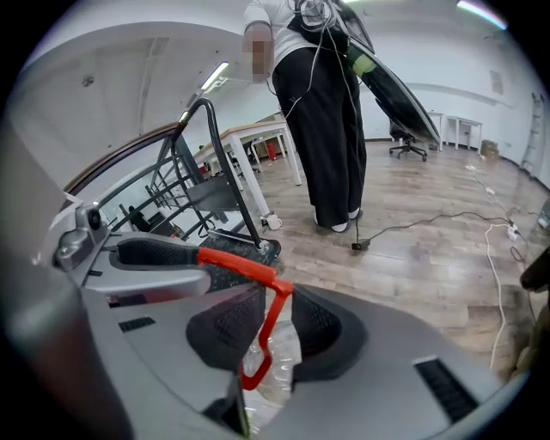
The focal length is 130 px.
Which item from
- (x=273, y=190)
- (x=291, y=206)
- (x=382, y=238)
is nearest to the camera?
(x=382, y=238)

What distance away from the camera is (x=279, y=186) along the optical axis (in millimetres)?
1753

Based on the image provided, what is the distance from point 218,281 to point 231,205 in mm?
336

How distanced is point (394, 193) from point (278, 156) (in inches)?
152.66

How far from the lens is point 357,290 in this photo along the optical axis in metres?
0.460

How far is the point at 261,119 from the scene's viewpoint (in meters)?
3.747

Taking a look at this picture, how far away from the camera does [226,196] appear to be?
1.509 feet

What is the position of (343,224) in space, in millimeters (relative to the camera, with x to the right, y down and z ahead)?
(392, 24, 726)

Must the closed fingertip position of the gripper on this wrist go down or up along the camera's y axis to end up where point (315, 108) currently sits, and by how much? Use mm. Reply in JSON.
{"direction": "up", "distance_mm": 506}

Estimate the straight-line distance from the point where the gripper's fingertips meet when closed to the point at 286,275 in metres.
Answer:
0.584

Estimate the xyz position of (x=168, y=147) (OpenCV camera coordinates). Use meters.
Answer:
(-1.035, -0.697, 0.913)

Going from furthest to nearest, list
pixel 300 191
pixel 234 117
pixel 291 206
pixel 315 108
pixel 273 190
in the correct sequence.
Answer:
pixel 234 117 → pixel 273 190 → pixel 300 191 → pixel 291 206 → pixel 315 108

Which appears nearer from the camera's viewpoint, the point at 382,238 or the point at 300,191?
the point at 382,238

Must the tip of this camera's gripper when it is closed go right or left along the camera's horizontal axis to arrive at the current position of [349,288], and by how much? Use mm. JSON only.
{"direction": "right", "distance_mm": 317}

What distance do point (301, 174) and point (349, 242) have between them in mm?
1448

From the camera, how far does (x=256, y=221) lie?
3.860 ft

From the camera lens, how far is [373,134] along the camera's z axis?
2531 mm

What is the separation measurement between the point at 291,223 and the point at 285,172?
5.122 feet

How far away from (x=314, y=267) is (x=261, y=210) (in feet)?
2.067

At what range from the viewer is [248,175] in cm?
89.2

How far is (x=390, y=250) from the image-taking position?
0.530m

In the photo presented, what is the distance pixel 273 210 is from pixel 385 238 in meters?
0.934

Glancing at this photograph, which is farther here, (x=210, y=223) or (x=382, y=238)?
(x=210, y=223)

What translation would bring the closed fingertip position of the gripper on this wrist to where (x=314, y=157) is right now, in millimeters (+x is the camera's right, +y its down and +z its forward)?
(170, -337, 431)

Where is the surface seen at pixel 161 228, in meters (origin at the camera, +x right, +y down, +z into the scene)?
(-0.813, 0.052, 0.728)

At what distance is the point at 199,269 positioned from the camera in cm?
9.5

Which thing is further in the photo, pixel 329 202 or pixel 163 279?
pixel 329 202
